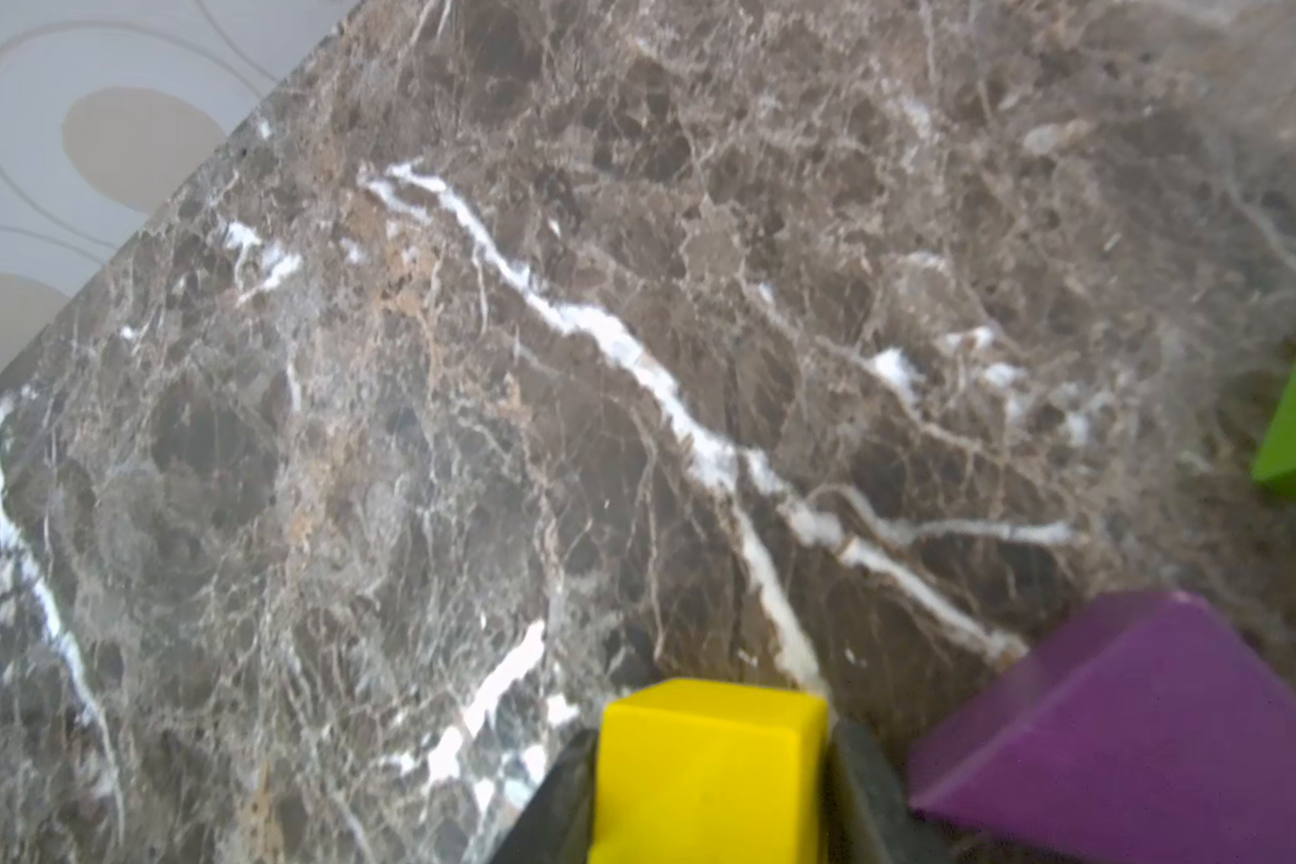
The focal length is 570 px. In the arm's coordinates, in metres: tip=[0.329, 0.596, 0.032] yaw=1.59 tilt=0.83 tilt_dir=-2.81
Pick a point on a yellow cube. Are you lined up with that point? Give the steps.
Yellow cube: at (704, 813)
Going straight down, the gripper lands at: (718, 753)
Gap right in the image ~ 0.004 m
Gap up in the image ~ -0.004 m
Image right, in the arm's axes = (cos(yaw), sin(yaw)) = (cos(1.59), sin(1.59)) = (-0.019, 1.000)
Image up, in the arm's axes = (-sin(yaw), cos(yaw)) = (-1.000, -0.019)
Move = gap right * image right + gap up * image up = 0.004 * (-0.019, 1.000) + (-0.004) * (-1.000, -0.019) = (0.004, 0.004) m
New position = tip + move = (0.329, 0.596) + (0.004, 0.004) = (0.333, 0.600) m
Distance to move = sqrt(0.004**2 + 0.004**2) = 0.006 m
Lined up (within 0.02 m)? 0.006 < 0.02, so yes
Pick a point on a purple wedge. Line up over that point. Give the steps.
Purple wedge: at (1134, 737)
Going straight down, the gripper lands at: (718, 753)
Gap right in the image ~ 0.055 m
Gap up in the image ~ 0.008 m
Image right, in the arm's axes = (cos(yaw), sin(yaw)) = (cos(1.59), sin(1.59)) = (-0.019, 1.000)
Image up, in the arm's axes = (-sin(yaw), cos(yaw)) = (-1.000, -0.019)
Move = gap right * image right + gap up * image up = 0.055 * (-0.019, 1.000) + 0.008 * (-1.000, -0.019) = (-0.009, 0.055) m
New position = tip + move = (0.329, 0.596) + (-0.009, 0.055) = (0.320, 0.651) m
Distance to move = sqrt((-0.009)**2 + 0.055**2) = 0.056 m
Lined up to begin with (within 0.02 m)? 0.056 >= 0.02, so no
